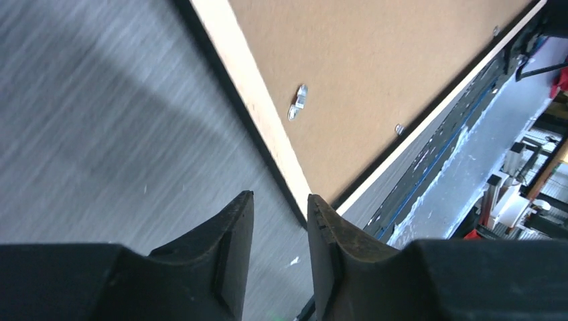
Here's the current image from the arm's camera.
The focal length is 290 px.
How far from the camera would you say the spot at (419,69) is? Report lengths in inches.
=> 10.7 in
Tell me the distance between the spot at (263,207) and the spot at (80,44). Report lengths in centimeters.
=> 15.6 cm
